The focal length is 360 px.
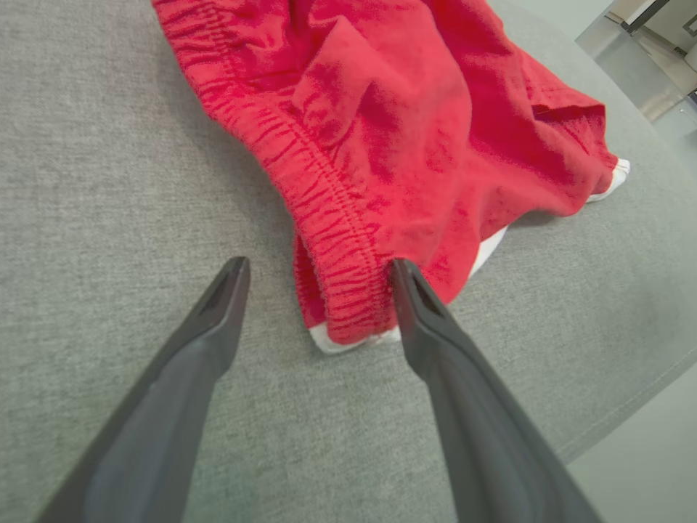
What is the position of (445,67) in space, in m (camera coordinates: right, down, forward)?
(0.036, -0.072, 0.132)

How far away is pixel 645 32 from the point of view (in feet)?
11.374

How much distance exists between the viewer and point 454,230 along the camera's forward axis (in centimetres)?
14.6

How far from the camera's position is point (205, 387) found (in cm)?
7.1

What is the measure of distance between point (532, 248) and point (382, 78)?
0.137m

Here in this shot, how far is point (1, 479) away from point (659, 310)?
0.344 metres

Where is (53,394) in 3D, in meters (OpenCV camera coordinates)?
(-0.075, 0.034, 0.082)

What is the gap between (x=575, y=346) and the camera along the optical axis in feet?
0.635

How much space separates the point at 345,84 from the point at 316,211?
42mm

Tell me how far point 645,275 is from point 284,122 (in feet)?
0.912

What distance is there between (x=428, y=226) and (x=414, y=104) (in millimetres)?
41

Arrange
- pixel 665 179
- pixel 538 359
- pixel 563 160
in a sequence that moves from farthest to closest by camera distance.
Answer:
pixel 665 179, pixel 563 160, pixel 538 359

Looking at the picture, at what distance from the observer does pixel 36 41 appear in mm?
111

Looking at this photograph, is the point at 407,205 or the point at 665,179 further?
the point at 665,179

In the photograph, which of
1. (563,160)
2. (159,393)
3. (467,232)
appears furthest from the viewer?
(563,160)

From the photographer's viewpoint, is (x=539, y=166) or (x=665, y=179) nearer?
(x=539, y=166)

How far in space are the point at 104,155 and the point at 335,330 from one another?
0.095m

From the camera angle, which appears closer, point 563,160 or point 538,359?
point 538,359

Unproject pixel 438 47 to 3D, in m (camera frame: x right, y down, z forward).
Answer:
(0.034, -0.081, 0.134)

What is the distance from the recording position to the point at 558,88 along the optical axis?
26.9 centimetres

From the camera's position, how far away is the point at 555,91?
0.867 feet

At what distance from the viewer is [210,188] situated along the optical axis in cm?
12.2

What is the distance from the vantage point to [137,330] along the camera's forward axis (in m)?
0.096
